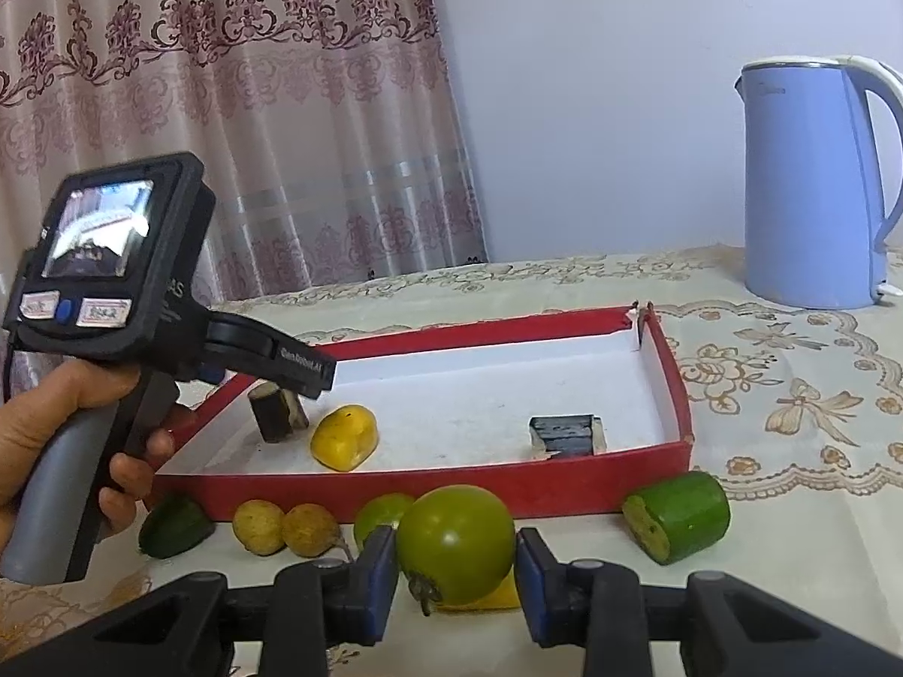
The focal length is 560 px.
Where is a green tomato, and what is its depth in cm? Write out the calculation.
Pixel: (457, 545)
Endpoints: (443, 487), (469, 606)
Apparent size = √((469 - 443)² + (606 - 487)²) = 122 px
True size ≈ 3.1 cm
Depth = focal length · true size / apparent size = 560 · 3.1 / 122 = 14.2 cm
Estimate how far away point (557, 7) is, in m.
1.056
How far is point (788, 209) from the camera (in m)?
0.414
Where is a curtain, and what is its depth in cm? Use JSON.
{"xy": [171, 115], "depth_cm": 88.7}
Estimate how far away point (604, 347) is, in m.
0.398
